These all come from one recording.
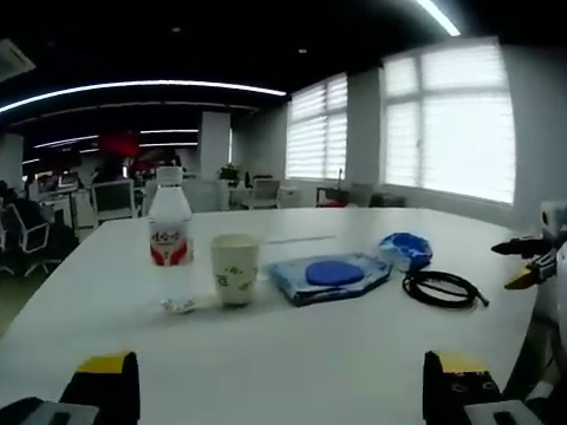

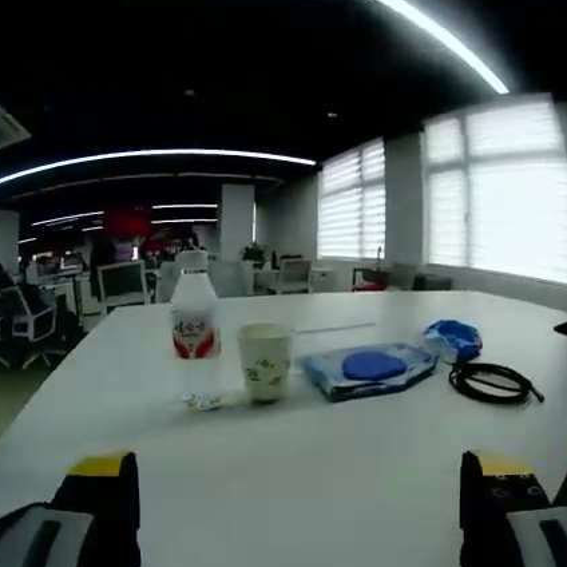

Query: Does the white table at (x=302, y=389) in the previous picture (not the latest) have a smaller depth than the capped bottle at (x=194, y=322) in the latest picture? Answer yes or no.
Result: yes
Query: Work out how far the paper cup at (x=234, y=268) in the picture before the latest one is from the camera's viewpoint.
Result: 295 mm
